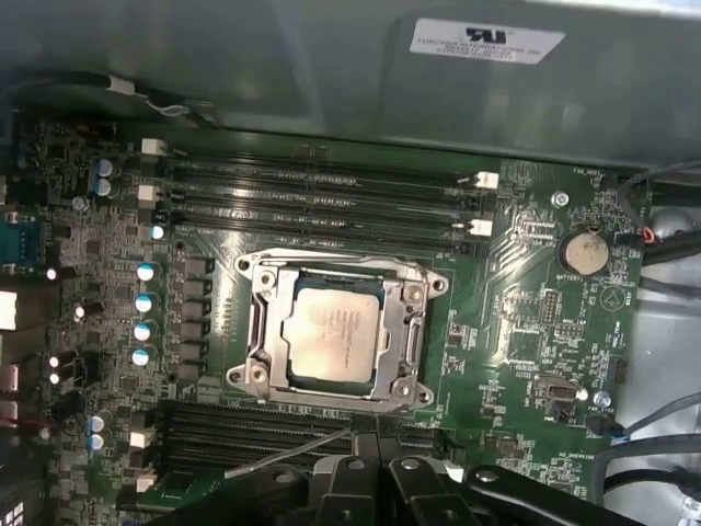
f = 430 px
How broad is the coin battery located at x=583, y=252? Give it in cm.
2.3 centimeters
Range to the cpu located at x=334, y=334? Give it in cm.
20.6 centimeters
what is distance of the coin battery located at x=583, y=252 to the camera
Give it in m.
0.203 meters
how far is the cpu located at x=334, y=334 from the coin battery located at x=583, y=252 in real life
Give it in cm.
12.3 centimeters
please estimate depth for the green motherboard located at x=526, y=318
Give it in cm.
21.2 centimeters
